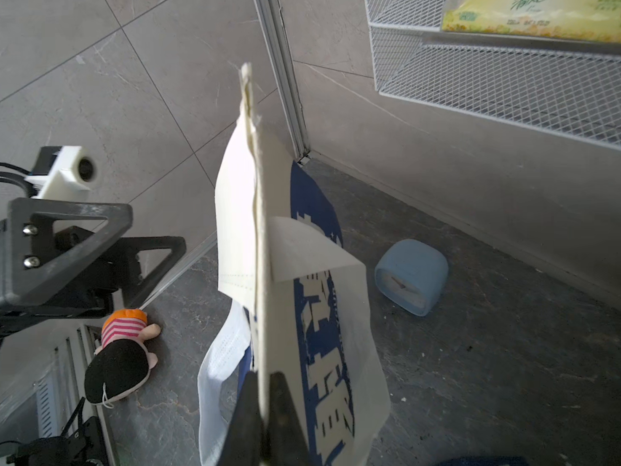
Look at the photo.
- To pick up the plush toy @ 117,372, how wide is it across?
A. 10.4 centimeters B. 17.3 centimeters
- A.
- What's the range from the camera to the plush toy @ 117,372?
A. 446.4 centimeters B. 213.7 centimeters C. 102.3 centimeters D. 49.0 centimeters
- D.
